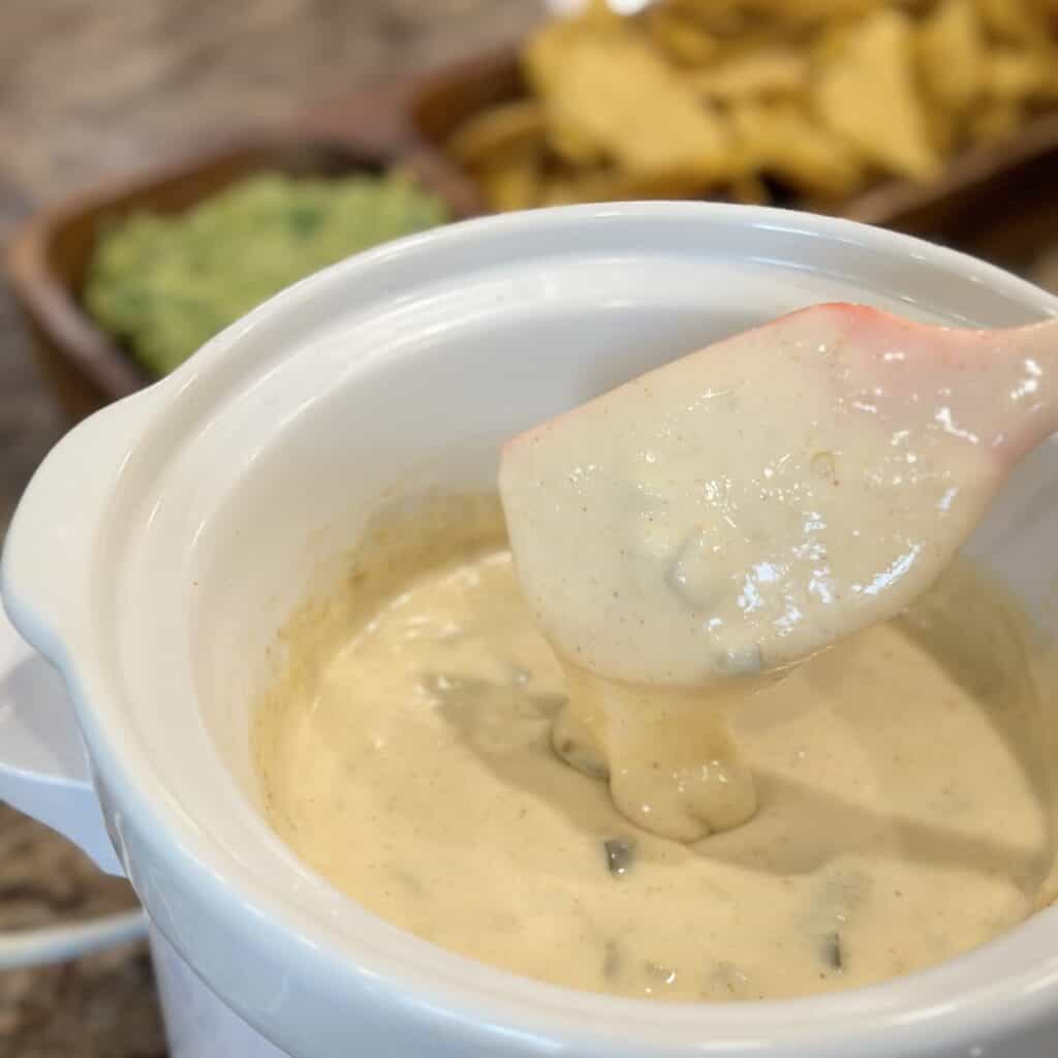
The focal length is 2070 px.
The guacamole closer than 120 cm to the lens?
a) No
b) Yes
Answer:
b
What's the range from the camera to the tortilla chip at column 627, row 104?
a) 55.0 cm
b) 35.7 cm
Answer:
a
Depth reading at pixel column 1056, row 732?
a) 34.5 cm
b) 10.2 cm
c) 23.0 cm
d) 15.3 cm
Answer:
a
